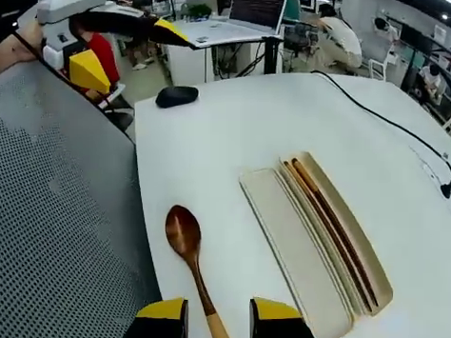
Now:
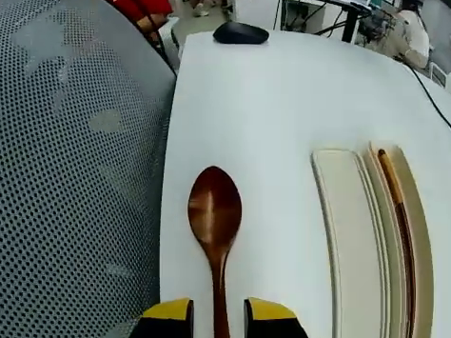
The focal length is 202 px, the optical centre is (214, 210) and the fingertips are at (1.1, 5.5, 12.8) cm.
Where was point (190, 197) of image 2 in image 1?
[166, 228]
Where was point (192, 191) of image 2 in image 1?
[166, 224]
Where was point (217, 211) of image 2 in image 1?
[184, 232]
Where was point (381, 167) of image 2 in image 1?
[295, 171]
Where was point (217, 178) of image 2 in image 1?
[179, 212]
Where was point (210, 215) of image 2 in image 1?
[181, 236]
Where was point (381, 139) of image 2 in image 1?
[292, 150]
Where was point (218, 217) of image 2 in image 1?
[186, 236]
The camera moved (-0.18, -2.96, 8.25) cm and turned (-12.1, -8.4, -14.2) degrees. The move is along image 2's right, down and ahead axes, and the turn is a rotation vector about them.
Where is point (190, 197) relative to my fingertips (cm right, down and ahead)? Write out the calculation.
Match in image 1: (166, 228)
Lens distortion: small
Without the rotation = (166, 228) rotated by (12.1, 8.4, 14.2) degrees = (198, 177)
Parallax in y = 177 - 197 = -20 px
Pixels from centre = 177 - 210 = -33 px
Depth = (focal length · move down - pixels from centre · move ahead) / parallax = (202 · (-2.96) - (-33) · 8.25) / (-20) = (-597.92 - (-272.25)) / (-20) = -325.67 / (-20) = 16.3 cm
Right of the camera = (x - centre x) · depth / focal length = (190 - 214) · 16.3 / 202 = -1.9 cm
Down from the camera = (y - centre y) · depth / focal length = (197 - 210) · 16.3 / 202 = -1.0 cm
Offset = (right, down, depth) - fingertips = (-1.9, -1.0, 16.3) - (1.1, 5.5, 12.8) = (-3.0, -6.5, 3.5) cm
Between the fingers? no
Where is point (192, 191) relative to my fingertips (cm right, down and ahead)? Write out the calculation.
Match in image 1: (166, 224)
Lens distortion: small
Without the rotation = (166, 224) rotated by (12.1, 8.4, 14.2) degrees = (199, 173)
Parallax in y = 173 - 191 = -18 px
Pixels from centre = 173 - 210 = -37 px
Depth = (focal length · move down - pixels from centre · move ahead) / parallax = (202 · (-2.96) - (-37) · 8.25) / (-18) = (-597.92 - (-305.25)) / (-18) = -292.67 / (-18) = 16.3 cm
Right of the camera = (x - centre x) · depth / focal length = (192 - 214) · 16.3 / 202 = -1.8 cm
Down from the camera = (y - centre y) · depth / focal length = (191 - 210) · 16.3 / 202 = -1.5 cm
Offset = (right, down, depth) - fingertips = (-1.8, -1.5, 16.3) - (1.1, 5.5, 12.8) = (-2.9, -7.0, 3.5) cm
Between the fingers? no
